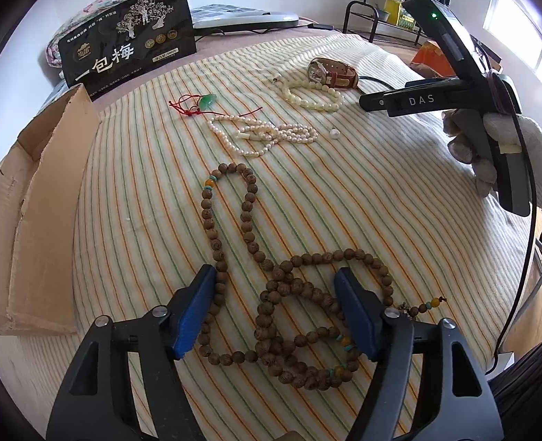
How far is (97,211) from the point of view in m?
0.13

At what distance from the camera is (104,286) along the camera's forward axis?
0.11 meters

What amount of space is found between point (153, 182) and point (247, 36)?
0.37 metres

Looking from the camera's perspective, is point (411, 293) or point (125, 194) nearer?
point (411, 293)

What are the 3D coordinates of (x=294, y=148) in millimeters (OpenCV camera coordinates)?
(17, -54, 154)

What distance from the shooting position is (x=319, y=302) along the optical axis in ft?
0.35

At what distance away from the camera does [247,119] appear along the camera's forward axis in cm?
16.4

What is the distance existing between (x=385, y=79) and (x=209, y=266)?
0.32 m

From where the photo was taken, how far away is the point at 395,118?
18.1cm

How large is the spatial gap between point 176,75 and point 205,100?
0.10 m

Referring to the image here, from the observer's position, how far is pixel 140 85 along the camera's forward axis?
8.62 inches

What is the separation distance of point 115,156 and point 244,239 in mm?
149

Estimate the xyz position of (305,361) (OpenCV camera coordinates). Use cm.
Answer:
(1.8, 7.5, 9.4)

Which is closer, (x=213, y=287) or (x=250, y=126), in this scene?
(x=213, y=287)

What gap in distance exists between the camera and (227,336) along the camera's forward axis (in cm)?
10.0

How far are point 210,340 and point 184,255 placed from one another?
0.05 m

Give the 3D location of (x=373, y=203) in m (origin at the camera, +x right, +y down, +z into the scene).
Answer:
(0.071, -0.012, 0.135)

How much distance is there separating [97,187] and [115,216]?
0.05m

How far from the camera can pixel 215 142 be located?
155 millimetres

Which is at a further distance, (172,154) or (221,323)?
(172,154)

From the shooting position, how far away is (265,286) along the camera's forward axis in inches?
4.38

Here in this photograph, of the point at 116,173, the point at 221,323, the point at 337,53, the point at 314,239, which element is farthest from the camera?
the point at 337,53

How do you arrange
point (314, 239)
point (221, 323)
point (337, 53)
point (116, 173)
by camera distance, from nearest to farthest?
point (221, 323) → point (314, 239) → point (116, 173) → point (337, 53)
